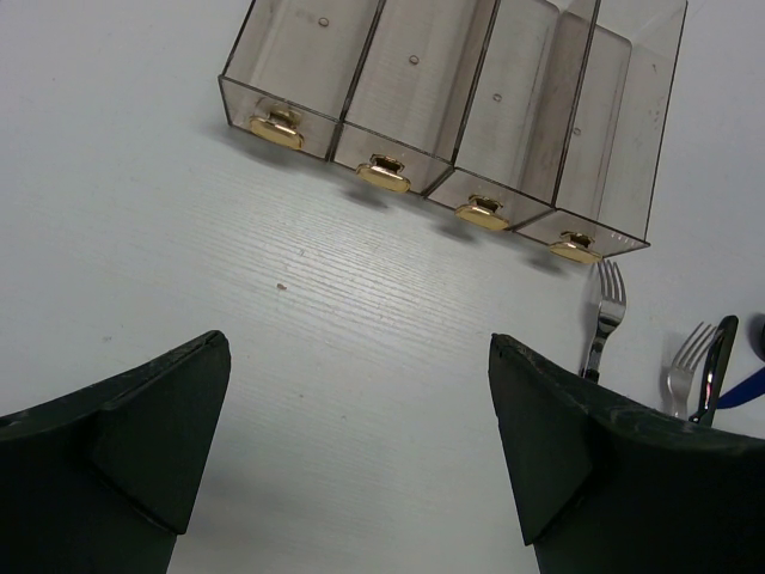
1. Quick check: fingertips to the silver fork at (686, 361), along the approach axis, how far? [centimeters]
13.2 cm
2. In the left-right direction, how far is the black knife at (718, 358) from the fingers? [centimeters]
right: 31.3 cm
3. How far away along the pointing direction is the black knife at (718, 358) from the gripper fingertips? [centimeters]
13.7 cm
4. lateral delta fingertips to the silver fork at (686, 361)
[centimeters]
right: 28.1 cm
